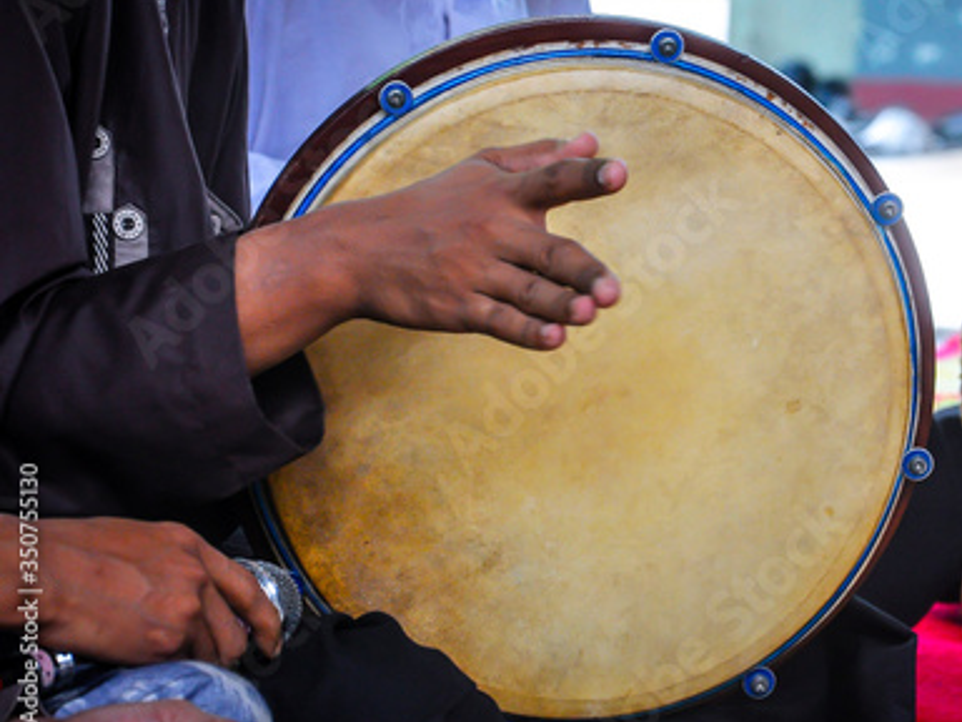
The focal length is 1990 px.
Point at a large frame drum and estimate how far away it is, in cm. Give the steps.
Position in the image: (645, 402)
Edge pixels: (519, 713), (720, 46)
Size in the image = sqrt((720 - 519)**2 + (713 - 46)**2) = 697 px
Real size ~ 43.4 cm
Depth = focal length * real size / size in the image = 1990 * 43.4 / 697 = 123.9 cm
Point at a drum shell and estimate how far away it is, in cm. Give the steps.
Position in the image: (579, 357)
Edge pixels: (589, 713), (605, 21)
Size in the image = sqrt((605 - 589)**2 + (713 - 21)**2) = 692 px
Real size ~ 42.6 cm
Depth = focal length * real size / size in the image = 1990 * 42.6 / 692 = 122.5 cm
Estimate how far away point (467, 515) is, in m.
1.231
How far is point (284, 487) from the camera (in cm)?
121.9
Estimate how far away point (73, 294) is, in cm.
111.4
